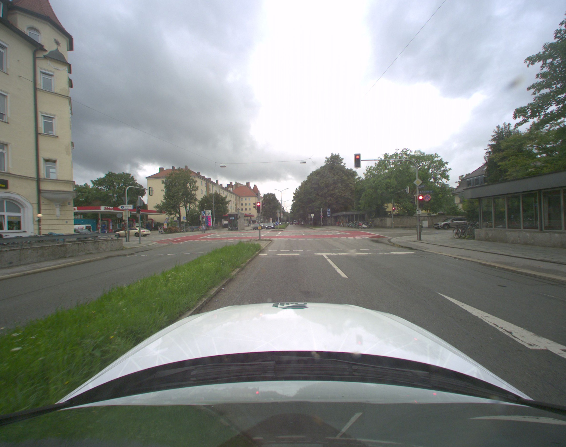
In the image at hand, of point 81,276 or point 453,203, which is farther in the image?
point 453,203

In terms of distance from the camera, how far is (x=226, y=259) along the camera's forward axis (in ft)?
21.3

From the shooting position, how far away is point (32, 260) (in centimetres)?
920

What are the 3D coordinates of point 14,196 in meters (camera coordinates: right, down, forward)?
(-19.32, -1.81, 15.01)

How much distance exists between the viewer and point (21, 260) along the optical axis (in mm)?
8809

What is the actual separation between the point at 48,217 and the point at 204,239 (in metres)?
12.0

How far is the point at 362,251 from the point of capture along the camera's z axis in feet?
33.9

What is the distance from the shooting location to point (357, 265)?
23.8 ft

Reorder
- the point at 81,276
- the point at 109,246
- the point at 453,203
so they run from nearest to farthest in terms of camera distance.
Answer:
the point at 81,276 → the point at 109,246 → the point at 453,203

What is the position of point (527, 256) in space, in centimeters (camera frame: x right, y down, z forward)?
(838, 117, 739)

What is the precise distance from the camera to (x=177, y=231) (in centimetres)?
3940

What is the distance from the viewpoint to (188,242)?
63.4 ft

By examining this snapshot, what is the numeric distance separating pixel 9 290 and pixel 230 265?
5857 millimetres

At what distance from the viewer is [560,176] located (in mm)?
8029

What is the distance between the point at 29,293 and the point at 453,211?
4445 cm

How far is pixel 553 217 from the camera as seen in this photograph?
12.0m

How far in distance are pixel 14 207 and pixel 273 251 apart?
1944 centimetres

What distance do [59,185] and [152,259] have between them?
15.0 metres

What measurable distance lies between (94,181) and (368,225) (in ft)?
256

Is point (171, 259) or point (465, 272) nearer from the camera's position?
point (465, 272)

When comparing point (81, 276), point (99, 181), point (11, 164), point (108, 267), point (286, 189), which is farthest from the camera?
point (99, 181)

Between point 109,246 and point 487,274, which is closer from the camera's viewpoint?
point 487,274

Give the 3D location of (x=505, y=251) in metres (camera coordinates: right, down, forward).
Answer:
(8.79, 1.16, 8.52)
